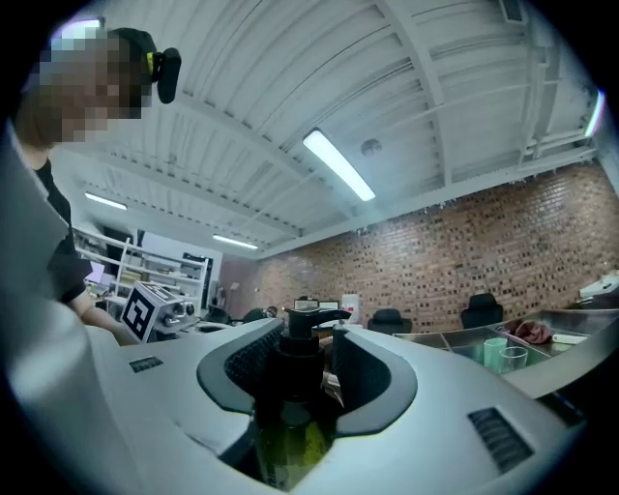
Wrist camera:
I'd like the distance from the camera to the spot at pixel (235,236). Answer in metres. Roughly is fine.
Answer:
Looks like 6.01 m.
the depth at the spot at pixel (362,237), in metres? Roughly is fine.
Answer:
Depth: 3.36 m.
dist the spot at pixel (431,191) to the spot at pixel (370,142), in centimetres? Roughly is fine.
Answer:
Around 200 cm, point to point.
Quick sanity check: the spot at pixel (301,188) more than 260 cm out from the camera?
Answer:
Yes
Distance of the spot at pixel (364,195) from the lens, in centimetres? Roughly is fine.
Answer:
That's 233 cm.
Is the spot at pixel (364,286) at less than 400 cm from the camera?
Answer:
Yes
